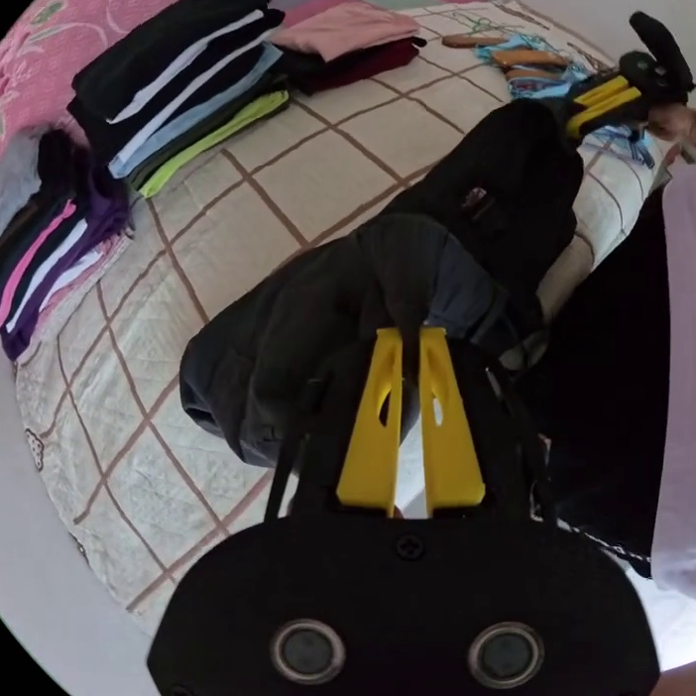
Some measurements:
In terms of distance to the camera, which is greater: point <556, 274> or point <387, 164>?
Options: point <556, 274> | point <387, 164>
point <387, 164>
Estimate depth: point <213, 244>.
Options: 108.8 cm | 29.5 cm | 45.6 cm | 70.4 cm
45.6 cm
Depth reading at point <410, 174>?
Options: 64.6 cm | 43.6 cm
43.6 cm
